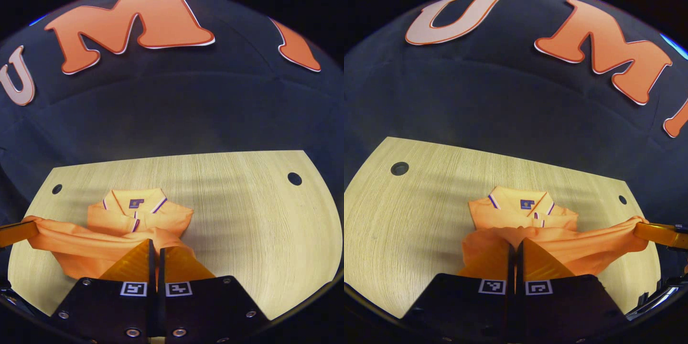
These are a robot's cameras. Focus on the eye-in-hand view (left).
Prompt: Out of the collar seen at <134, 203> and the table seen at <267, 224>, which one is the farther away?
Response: collar

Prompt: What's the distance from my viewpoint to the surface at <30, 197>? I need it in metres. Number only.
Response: 0.563

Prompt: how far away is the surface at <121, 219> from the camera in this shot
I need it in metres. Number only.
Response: 0.340

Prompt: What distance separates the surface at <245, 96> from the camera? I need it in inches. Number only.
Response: 11.4

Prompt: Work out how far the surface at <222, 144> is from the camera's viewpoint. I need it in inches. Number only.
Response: 17.2

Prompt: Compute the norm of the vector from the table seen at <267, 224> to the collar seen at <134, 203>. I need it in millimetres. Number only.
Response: 338

